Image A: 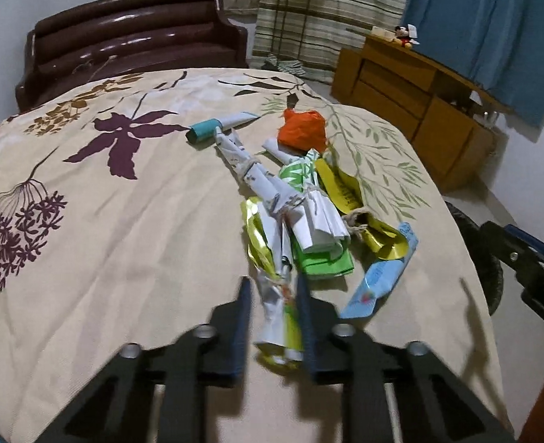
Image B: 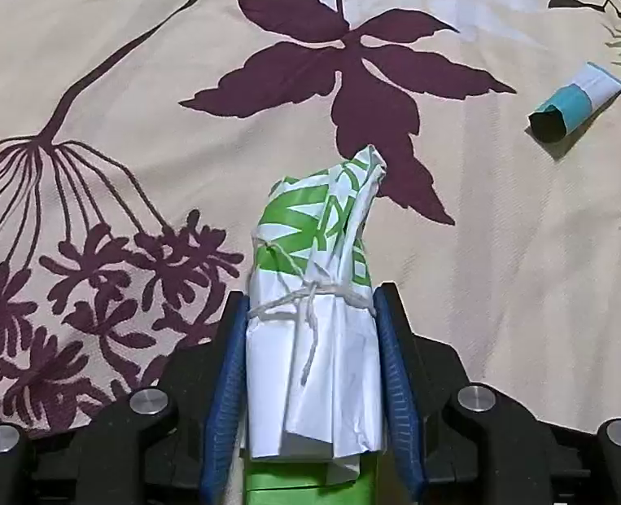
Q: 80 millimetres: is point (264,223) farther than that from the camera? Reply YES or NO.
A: YES.
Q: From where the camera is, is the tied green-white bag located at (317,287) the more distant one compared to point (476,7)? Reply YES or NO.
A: NO.
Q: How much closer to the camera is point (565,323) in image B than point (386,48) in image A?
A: 1074 millimetres.
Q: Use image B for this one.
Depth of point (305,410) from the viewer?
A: 91 millimetres.
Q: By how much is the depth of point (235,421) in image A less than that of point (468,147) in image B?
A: 89 millimetres.
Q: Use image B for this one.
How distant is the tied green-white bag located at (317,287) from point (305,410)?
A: 26 millimetres.
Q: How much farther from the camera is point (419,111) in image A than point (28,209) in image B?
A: 1061 millimetres.
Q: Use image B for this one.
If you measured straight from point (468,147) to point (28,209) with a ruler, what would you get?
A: 148 millimetres.
